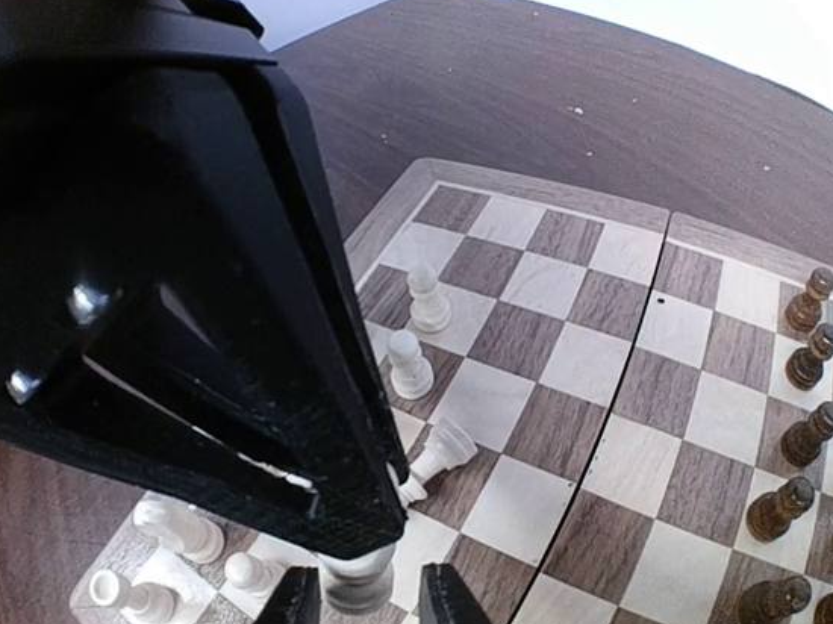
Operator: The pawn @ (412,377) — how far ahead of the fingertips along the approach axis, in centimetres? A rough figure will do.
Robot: 10 centimetres
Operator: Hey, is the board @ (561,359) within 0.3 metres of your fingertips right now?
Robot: Yes
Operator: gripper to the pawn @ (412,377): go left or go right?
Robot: Right
